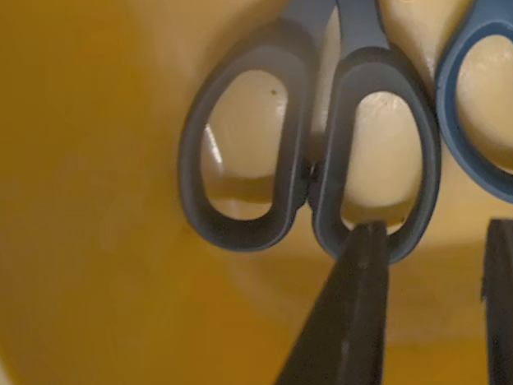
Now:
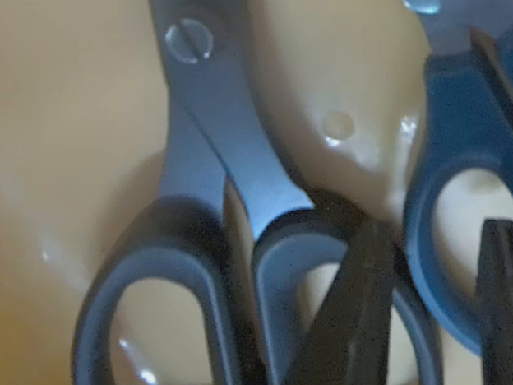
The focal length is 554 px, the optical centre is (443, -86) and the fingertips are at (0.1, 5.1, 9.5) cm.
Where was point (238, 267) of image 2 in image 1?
[321, 73]
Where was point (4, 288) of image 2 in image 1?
[140, 54]
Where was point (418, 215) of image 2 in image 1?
[457, 53]
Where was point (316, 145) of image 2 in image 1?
[391, 1]
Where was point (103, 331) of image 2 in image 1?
[212, 103]
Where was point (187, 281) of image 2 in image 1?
[285, 79]
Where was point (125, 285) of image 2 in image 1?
[241, 71]
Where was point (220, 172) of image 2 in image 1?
[332, 7]
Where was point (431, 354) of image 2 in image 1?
[434, 161]
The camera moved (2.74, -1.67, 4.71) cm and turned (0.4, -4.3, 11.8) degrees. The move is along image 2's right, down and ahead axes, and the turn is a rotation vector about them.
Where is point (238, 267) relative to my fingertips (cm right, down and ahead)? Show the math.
In image 1: (321, 73)
Lens distortion: small
Corrected for the turn = (321, 73) rotated by (-0.4, 4.3, -11.8) degrees = (398, 93)
Disparity in y = 93 − 267 = -174 px
Pixels from centre = 93 − (-86) = 179 px
Depth = (focal length × move down − pixels from centre × move ahead) ÷ disparity = (554 × (-1.67) − 179 × 4.71) ÷ (-174) = (-925.18 − 843.09) ÷ (-174) = -1768.27 ÷ (-174) = 10.2 cm
Right of the camera ≈ -3.8 cm
Down from the camera ≈ 6.0 cm
Offset = (right, down, depth) − fingertips = (-3.8, 6.0, 10.2) − (0.1, 5.1, 9.5) = (-3.9, 0.9, 0.7) cm
Between the fingers? maybe
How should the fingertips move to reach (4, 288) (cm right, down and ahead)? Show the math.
In image 1: (140, 54)
Lens distortion: small
Corrected for the turn = (140, 54) rotated by (-0.4, 4.3, -11.8) degrees = (225, 106)
Disparity in x = 225 − 4 = 221 px
Pixels from centre = 225 − 443 = -218 px
Depth = (focal length × move right − pixels from centre × move ahead) ÷ disparity = (554 × 2.74 − (-218) × 4.71) ÷ 221 = (1517.96 − (-1026.78)) ÷ 221 = 2544.74 ÷ 221 = 11.5 cm
Right of the camera ≈ -9.2 cm
Down from the camera ≈ 7.2 cm
Offset = (right, down, depth) − fingertips = (-9.2, 7.2, 11.5) − (0.1, 5.1, 9.5) = (-9.3, 2.1, 2.0) cm
Between the fingers? no
